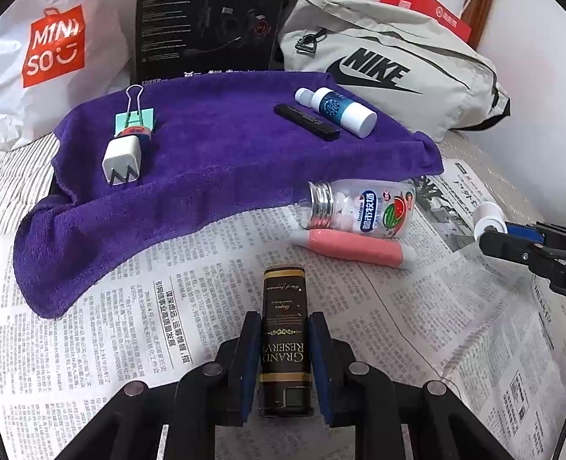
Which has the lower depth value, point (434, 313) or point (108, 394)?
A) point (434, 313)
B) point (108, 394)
B)
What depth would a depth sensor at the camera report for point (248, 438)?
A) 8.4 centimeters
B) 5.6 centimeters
A)
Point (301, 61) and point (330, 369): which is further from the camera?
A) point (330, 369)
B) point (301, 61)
B)
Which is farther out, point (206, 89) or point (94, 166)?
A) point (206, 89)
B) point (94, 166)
A)
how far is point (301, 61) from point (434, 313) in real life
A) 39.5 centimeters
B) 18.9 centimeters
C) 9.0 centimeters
A)
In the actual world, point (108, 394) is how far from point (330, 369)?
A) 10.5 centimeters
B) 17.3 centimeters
A)
